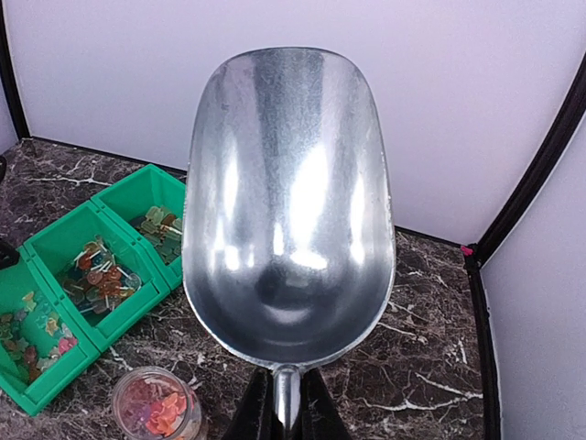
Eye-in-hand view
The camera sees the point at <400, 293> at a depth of 45.4 centimeters.
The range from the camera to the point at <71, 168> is 56.4 centimeters.
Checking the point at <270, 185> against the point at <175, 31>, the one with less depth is the point at <270, 185>.
